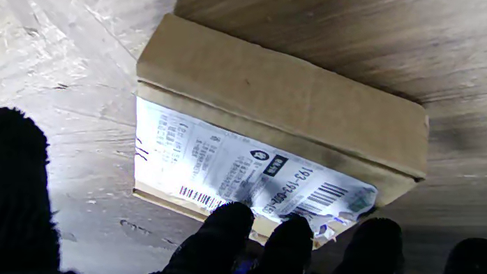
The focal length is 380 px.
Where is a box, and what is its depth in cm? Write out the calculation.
Pixel: (271, 135)
Edges: (137, 99), (402, 194)
Span in pixels = √((402 − 137)² + (194 − 99)²) = 282 px
Real span ≈ 8.9 cm
Distance = focal length × real span ÷ span in pixels = 380 × 8.9 ÷ 282 = 12.0 cm
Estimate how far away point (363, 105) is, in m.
0.137
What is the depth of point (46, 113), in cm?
23.6
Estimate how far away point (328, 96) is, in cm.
12.8
